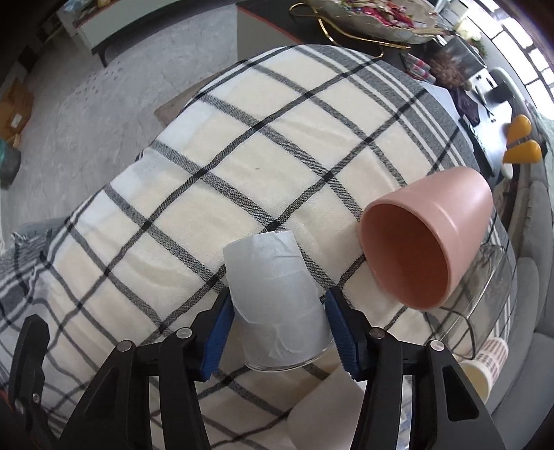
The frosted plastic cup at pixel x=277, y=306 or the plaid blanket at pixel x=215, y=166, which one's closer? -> the frosted plastic cup
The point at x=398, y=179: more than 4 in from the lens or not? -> yes
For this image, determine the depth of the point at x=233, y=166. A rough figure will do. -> 14 cm
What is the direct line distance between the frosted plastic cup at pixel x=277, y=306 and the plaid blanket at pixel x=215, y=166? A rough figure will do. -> 10 cm
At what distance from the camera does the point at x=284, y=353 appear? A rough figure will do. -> 9 cm
